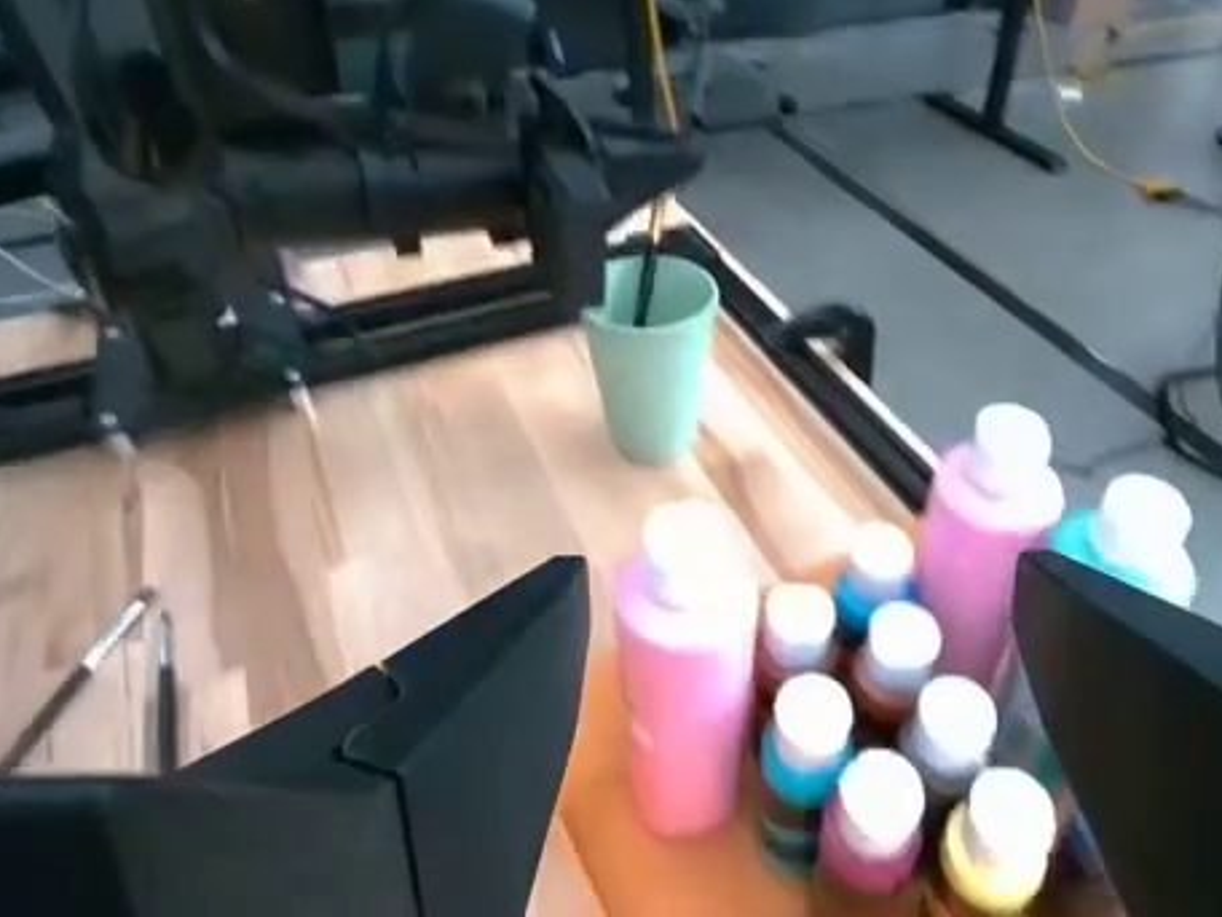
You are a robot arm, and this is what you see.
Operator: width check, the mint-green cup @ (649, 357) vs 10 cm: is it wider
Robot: nope
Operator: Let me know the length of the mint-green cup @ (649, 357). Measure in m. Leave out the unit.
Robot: 0.125
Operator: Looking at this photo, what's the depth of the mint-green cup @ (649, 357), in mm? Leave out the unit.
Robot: 485
